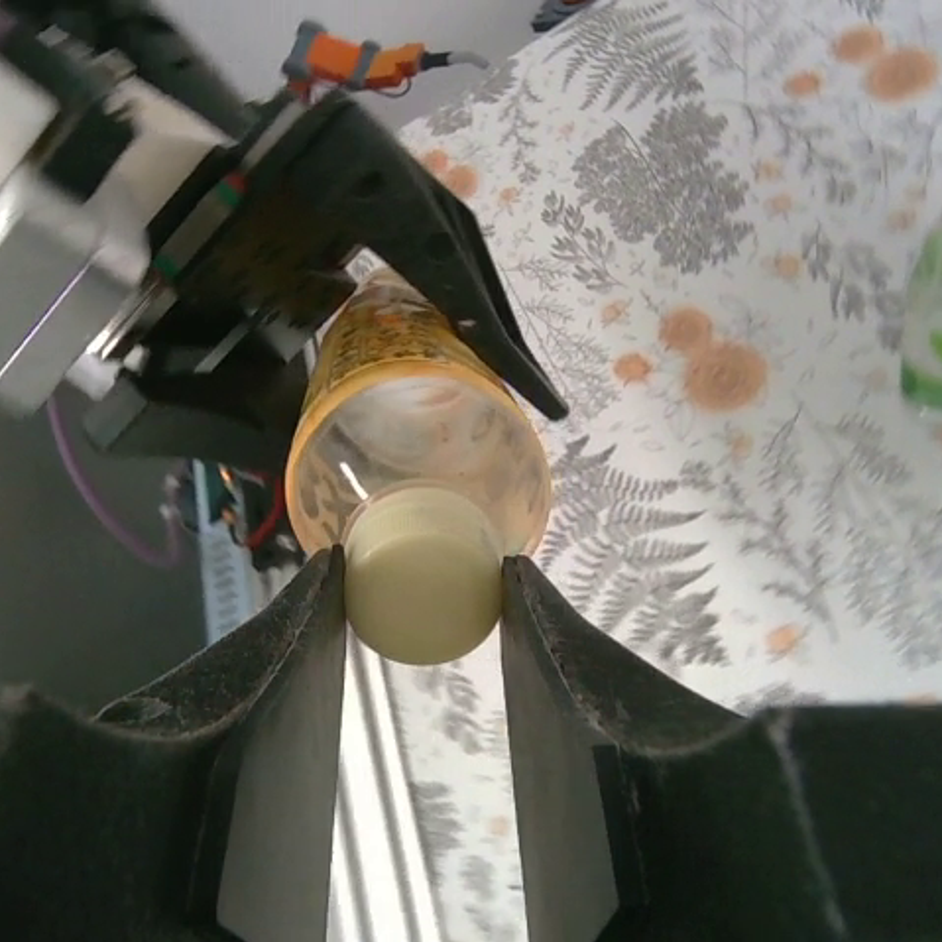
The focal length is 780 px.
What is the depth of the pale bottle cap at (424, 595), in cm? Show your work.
Physical span: about 3.4 cm
Endpoints: (419, 482), (428, 665)
Span in the image = sqrt((428 - 419)^2 + (665 - 482)^2) = 183 px
Depth = focal length * physical span / span in the image = 780 * 3.4 / 183 = 14.5 cm
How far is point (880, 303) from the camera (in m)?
0.422
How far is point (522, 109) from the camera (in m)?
0.616
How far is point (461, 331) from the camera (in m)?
0.227
